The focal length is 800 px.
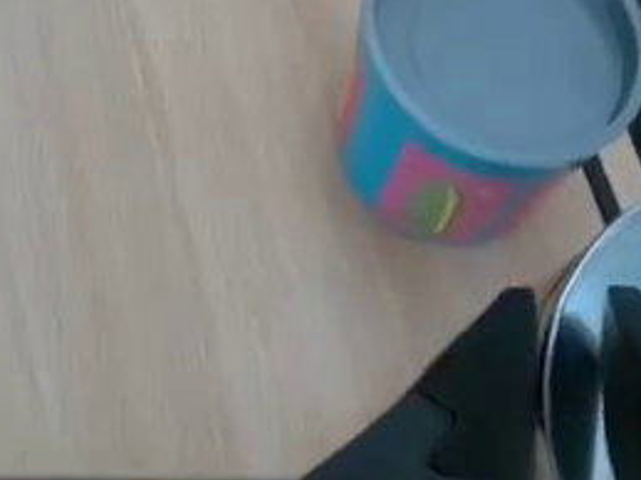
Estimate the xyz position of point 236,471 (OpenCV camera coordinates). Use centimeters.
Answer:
(-1.6, 4.7, 17.5)

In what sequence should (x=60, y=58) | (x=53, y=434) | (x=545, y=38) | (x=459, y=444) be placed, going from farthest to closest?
(x=60, y=58)
(x=53, y=434)
(x=545, y=38)
(x=459, y=444)

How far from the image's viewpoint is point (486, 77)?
0.499ft

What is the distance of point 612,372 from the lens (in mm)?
91

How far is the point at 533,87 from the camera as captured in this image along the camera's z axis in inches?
5.94

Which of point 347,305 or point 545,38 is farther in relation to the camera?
point 347,305

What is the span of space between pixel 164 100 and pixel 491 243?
84 mm

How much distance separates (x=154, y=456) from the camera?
174mm

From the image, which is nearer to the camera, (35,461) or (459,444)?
(459,444)

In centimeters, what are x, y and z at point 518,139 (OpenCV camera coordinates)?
(3.8, -1.9, 15.0)

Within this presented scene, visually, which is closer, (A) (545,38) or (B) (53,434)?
(A) (545,38)

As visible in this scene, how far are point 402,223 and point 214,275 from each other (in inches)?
1.71

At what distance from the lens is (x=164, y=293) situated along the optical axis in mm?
184

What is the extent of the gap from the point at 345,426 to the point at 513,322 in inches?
3.84

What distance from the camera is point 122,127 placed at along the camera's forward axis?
193mm

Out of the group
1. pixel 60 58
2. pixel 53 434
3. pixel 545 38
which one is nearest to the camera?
pixel 545 38

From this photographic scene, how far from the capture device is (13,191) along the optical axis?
0.615 feet

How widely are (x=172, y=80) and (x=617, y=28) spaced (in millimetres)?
104

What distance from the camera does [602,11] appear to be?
154 mm

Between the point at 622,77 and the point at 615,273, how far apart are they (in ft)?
0.20

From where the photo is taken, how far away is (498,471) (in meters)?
0.06

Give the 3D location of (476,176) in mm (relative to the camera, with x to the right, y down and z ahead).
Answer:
(31, -12, 154)

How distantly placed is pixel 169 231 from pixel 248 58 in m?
0.05
